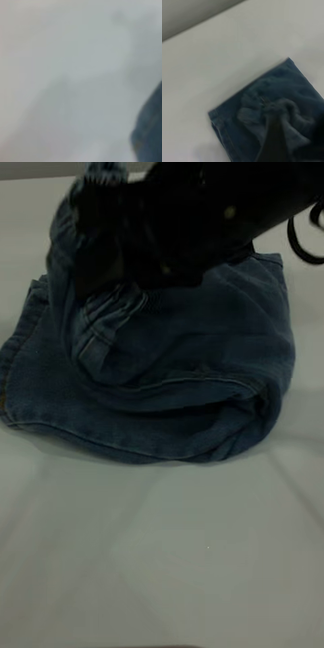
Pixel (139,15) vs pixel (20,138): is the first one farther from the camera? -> no
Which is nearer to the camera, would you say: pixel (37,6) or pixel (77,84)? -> Pixel (77,84).
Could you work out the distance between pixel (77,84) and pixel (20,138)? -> It's about 9.4 cm.
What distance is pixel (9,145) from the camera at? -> The camera is 35.7 cm from pixel (9,145).
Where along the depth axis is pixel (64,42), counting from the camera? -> Close to 34.9 cm.
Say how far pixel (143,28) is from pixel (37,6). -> Looks like 17.7 cm.
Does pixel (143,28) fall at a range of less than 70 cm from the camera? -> yes
